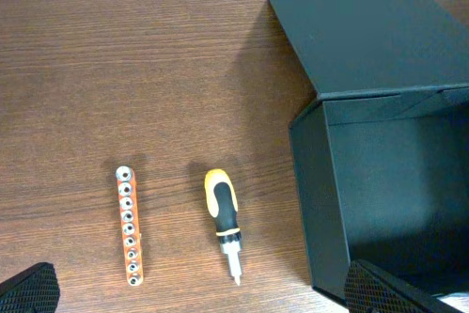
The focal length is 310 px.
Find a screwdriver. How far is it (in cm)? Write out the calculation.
Location: (223, 207)
Edges: (216, 170), (235, 281)
Size in pixels = √((235 - 216)² + (281 - 170)²) = 113 px
Actual size ≈ 11.8 cm
Depth = focal length · actual size / size in pixels = 310 · 11.8 / 113 = 32.4 cm
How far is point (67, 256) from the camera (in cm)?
31.5
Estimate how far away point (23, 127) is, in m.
0.334
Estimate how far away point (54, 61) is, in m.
0.348
